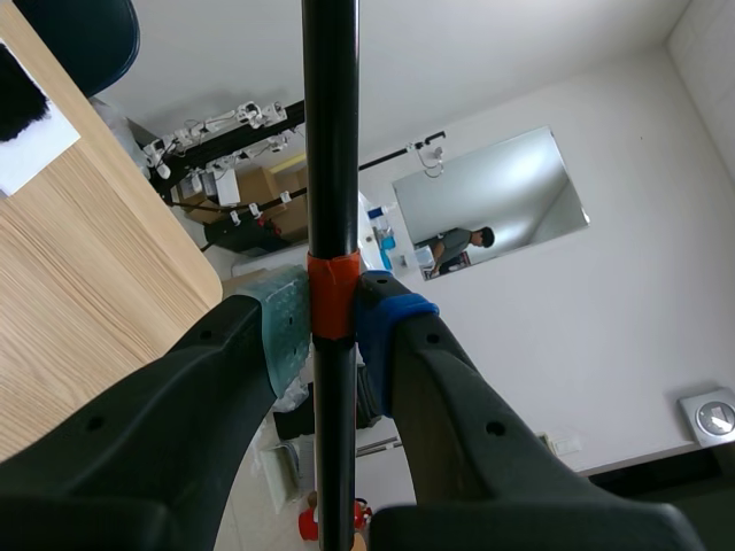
I want to know how far the black rod located at (x=331, y=171) is from the camera. Reply in plain English.
=> Its depth is about 11 centimetres.
how far away is pixel (x=550, y=309) from the camera in this shot
Reply in plain English.
=> I'd estimate 248 centimetres.
distance camera pixel (x=605, y=22)
Reply in plain English.
=> I'd say 212 centimetres.
From where this photo was taken, how far away is pixel (x=626, y=459)? Reply in plain English.
=> Maybe 236 centimetres.
Calculate the distance from the black rod located at (x=331, y=171) to pixel (x=606, y=414). Reply in plain English.
=> The distance is about 272 centimetres.
What depth would a depth sensor at the camera report for pixel (x=606, y=414)? Reply in plain English.
=> Roughly 239 centimetres.
Compared to pixel (x=15, y=127), how much farther from the lens is pixel (x=634, y=189)? Reply in plain English.
=> 212 centimetres behind.
